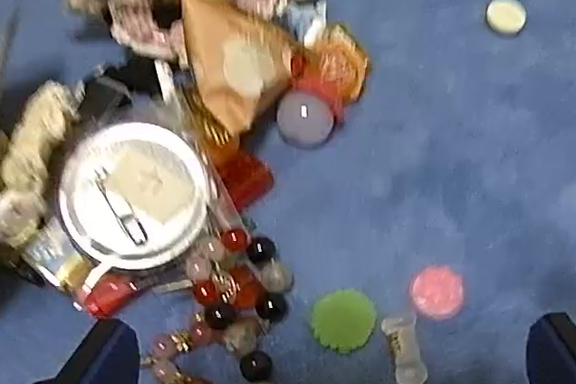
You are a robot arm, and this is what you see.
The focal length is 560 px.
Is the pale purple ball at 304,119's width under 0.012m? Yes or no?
No.
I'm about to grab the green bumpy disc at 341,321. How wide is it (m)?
Probably around 0.023m.
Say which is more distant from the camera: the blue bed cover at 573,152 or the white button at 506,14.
The white button is deeper.
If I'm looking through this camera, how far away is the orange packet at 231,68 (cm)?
Depth: 19.4cm.
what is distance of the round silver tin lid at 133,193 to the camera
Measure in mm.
176mm or so.
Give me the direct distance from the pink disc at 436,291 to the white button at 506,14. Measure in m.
It's about 0.148m.
